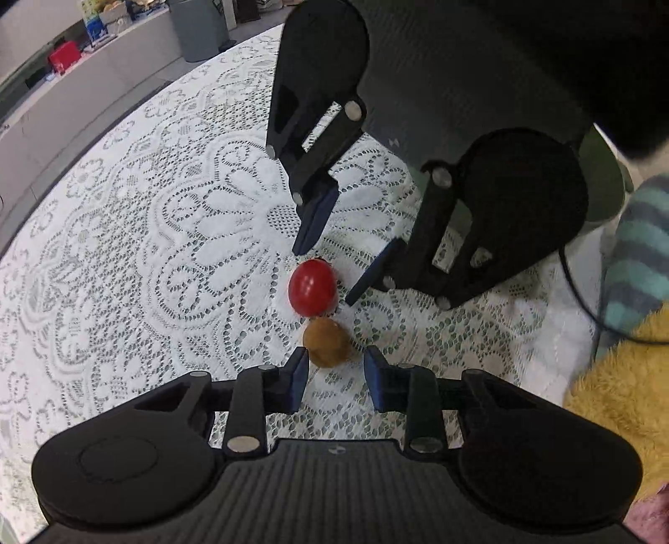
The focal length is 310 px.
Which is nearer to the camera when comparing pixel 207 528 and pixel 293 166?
pixel 207 528

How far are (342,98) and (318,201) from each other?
0.055 metres

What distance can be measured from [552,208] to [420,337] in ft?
0.429

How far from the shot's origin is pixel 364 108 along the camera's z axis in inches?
3.80

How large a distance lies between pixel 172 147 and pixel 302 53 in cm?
23.9

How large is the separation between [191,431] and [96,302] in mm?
212

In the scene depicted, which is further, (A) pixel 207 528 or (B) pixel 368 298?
(B) pixel 368 298

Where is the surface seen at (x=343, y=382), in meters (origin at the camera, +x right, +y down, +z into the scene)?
(0.005, 0.062, 0.180)

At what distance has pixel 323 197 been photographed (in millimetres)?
145

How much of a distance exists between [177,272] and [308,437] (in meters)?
0.147

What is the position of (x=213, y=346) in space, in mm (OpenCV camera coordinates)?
(-78, 43, 187)

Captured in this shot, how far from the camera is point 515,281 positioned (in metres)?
0.208

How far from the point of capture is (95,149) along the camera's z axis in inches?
11.00

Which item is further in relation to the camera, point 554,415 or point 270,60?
point 270,60

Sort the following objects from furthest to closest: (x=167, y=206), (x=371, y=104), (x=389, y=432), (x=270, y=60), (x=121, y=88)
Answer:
1. (x=121, y=88)
2. (x=270, y=60)
3. (x=167, y=206)
4. (x=389, y=432)
5. (x=371, y=104)

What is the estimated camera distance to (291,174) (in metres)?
0.146

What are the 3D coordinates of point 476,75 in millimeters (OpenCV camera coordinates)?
(38, -55, 64)

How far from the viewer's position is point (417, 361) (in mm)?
185

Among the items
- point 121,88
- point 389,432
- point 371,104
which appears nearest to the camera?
point 371,104

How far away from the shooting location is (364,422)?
17.0cm

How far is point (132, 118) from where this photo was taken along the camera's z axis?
302 millimetres

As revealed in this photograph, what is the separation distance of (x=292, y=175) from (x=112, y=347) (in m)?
0.181

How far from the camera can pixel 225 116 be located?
11.30 inches
